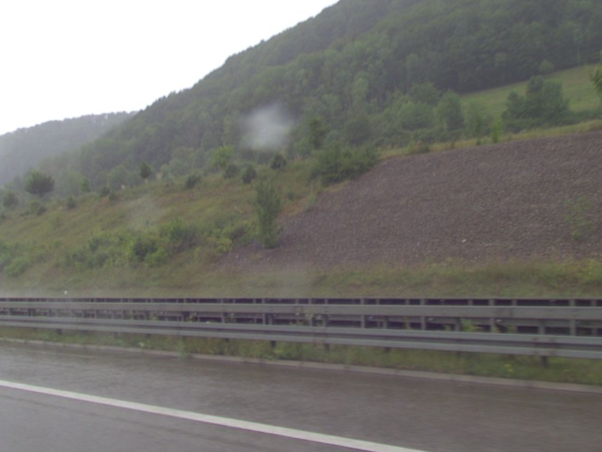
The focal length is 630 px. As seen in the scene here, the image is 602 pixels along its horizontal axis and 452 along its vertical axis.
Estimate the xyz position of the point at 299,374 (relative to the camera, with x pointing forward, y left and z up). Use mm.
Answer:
(12245, 34, -2824)

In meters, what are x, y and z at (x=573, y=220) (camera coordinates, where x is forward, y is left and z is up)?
(37.86, -15.30, 0.17)

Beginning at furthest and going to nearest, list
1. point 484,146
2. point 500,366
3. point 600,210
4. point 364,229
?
point 484,146
point 364,229
point 600,210
point 500,366

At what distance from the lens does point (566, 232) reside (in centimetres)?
3654

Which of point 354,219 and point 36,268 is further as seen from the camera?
point 36,268

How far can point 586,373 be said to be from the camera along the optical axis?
9.55 m

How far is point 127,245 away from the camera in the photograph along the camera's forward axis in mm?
57833

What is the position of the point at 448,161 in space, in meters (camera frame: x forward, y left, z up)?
(55.06, -12.16, 5.13)

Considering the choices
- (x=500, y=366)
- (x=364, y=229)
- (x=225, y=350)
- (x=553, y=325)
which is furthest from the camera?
(x=364, y=229)

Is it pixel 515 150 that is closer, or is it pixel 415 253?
pixel 415 253

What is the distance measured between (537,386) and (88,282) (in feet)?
169

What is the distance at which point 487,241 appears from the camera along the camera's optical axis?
38.7 metres

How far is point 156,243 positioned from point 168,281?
7.74m

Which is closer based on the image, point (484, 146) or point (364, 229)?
point (364, 229)

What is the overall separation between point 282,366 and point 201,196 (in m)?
61.8

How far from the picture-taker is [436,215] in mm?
45026

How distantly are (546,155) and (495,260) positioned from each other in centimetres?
1771

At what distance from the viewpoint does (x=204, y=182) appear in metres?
77.5

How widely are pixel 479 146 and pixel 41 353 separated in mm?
47835

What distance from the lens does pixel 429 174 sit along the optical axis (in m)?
53.2

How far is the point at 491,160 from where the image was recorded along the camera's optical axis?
2048 inches

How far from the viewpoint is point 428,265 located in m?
37.5

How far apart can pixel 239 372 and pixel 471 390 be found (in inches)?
189
